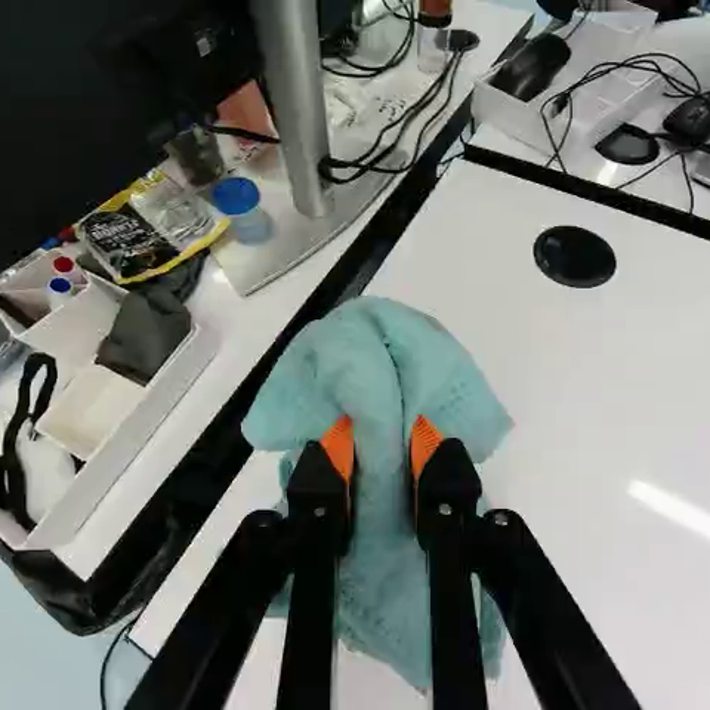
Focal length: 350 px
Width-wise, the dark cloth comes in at seven centimetres.
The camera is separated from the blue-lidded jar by forty-two centimetres.
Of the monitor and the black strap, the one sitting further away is the black strap.
